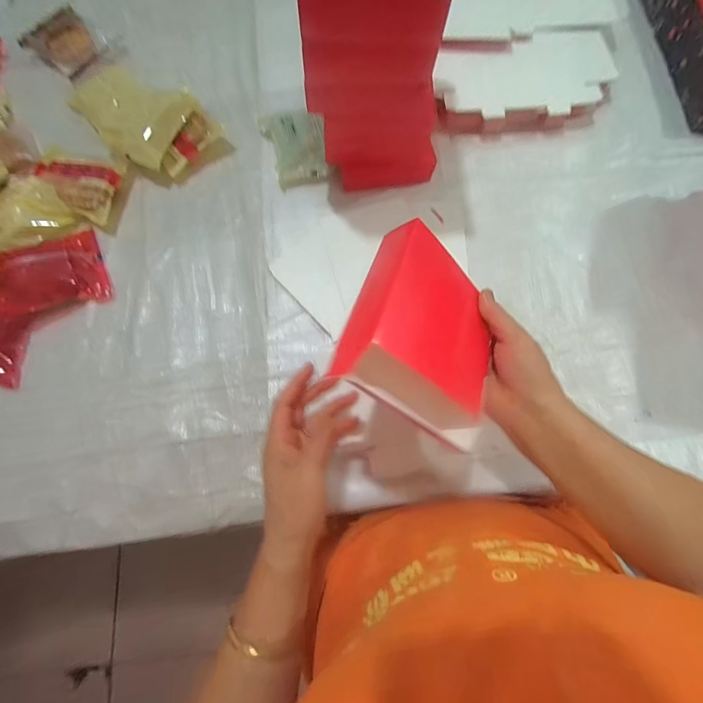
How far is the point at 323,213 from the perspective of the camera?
499 millimetres

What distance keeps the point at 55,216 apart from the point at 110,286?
0.121 m

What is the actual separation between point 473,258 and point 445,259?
0.667 ft

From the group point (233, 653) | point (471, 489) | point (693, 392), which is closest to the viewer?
point (233, 653)

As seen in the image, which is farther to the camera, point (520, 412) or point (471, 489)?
point (471, 489)

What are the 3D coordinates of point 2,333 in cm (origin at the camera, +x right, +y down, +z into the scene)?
(-43.5, -2.3, 44.5)

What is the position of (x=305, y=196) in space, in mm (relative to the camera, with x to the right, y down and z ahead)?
(-66, -221, 504)

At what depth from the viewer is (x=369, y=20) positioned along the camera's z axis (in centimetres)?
30.5

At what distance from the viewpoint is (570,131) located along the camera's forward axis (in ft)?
1.799

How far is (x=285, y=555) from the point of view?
0.983 feet

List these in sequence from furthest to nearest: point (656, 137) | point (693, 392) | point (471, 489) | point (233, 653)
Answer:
1. point (656, 137)
2. point (693, 392)
3. point (471, 489)
4. point (233, 653)

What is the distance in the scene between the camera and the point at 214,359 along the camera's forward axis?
1.490ft

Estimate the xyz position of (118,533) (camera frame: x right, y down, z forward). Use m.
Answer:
(-0.268, 0.209, 0.420)

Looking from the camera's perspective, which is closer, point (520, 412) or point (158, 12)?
point (520, 412)

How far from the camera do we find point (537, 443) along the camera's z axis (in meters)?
0.304

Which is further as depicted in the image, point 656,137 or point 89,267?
point 656,137

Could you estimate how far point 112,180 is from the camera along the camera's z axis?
484 millimetres

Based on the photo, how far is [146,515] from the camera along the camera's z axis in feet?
1.386

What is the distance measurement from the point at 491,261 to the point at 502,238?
0.128 ft

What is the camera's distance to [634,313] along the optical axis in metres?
0.483

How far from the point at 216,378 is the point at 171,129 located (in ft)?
1.154

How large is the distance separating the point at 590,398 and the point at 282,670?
43.4 cm

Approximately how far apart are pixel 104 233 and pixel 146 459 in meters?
0.309
